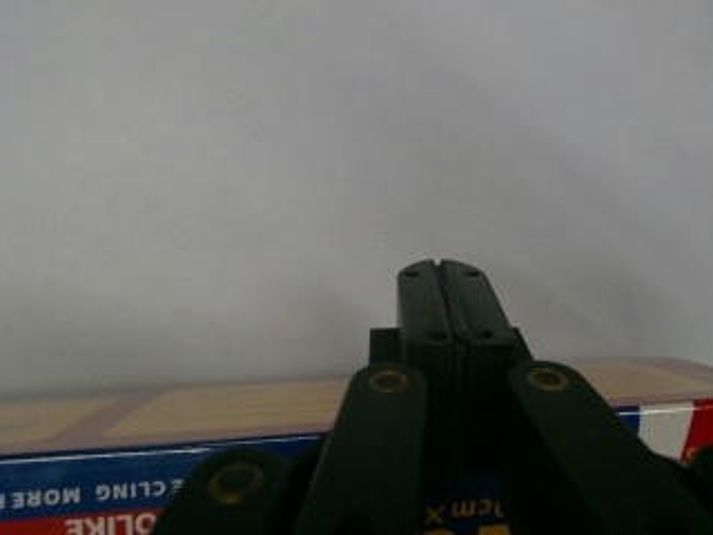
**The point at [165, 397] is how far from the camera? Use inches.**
About 4.4 inches from the camera.

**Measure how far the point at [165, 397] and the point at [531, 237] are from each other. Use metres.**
Roughly 0.112 metres in a straight line.

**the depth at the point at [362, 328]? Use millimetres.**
Roughly 145 millimetres.

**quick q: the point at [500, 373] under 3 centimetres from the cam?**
no

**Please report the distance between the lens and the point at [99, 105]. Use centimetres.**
About 15.0 centimetres from the camera.

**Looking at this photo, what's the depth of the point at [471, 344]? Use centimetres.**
Its depth is about 7.6 centimetres.

